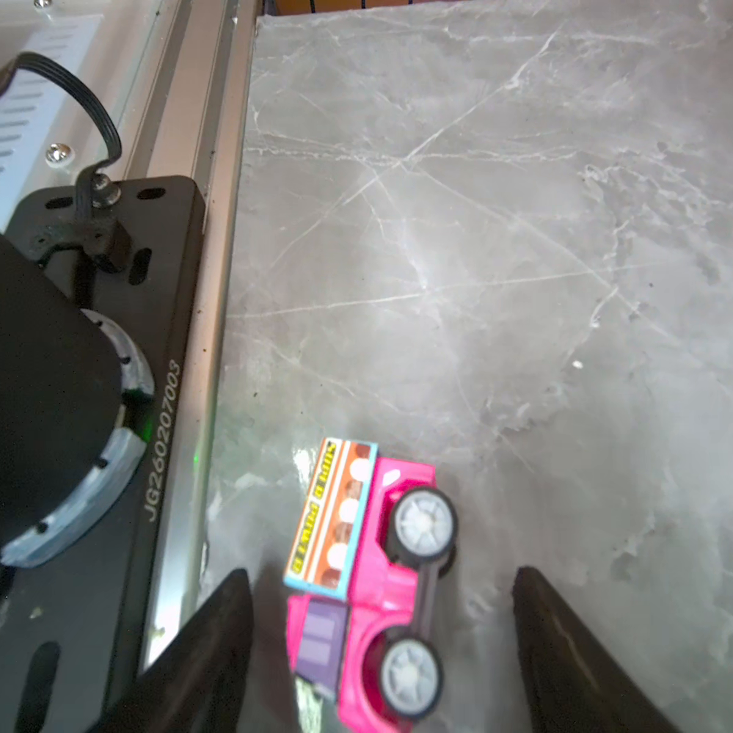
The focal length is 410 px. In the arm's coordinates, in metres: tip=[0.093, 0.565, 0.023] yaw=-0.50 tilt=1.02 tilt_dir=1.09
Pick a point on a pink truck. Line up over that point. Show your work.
Pink truck: pixel (368, 571)
Where the gripper would land: (376, 589)
Offset right in the image ≈ -0.001 m
Offset up in the image ≈ 0.002 m
Image right, in the arm's axes = (cos(yaw), sin(yaw)) = (cos(-0.50), sin(-0.50)) = (0.878, -0.479)
Image up, in the arm's axes = (-sin(yaw), cos(yaw)) = (0.479, 0.878)
Move = offset right * image right + offset up * image up = -0.001 * (0.878, -0.479) + 0.002 * (0.479, 0.878) = (0.000, 0.002) m
Target = tip + move = (0.093, 0.565) + (0.000, 0.002) = (0.093, 0.567) m
Length of the move = sqrt(0.000^2 + 0.002^2) = 0.002 m
Lined up before moving (within 0.02 m)? 0.002 < 0.02, so yes
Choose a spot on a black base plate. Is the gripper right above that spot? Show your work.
Black base plate: pixel (163, 438)
Where the gripper would land: (376, 589)
Offset right in the image ≈ -0.061 m
Offset up in the image ≈ 0.036 m
Image right, in the arm's axes = (cos(yaw), sin(yaw)) = (cos(-0.50), sin(-0.50)) = (0.878, -0.479)
Image up, in the arm's axes = (-sin(yaw), cos(yaw)) = (0.479, 0.878)
Move = offset right * image right + offset up * image up = -0.061 * (0.878, -0.479) + 0.036 * (0.479, 0.878) = (-0.036, 0.061) m
Target = tip + move = (0.093, 0.565) + (-0.036, 0.061) = (0.057, 0.626) m
Length of the move = sqrt((-0.036)^2 + 0.061^2) = 0.071 m
Lined up (within 0.02 m)? 0.071 >= 0.02, so no
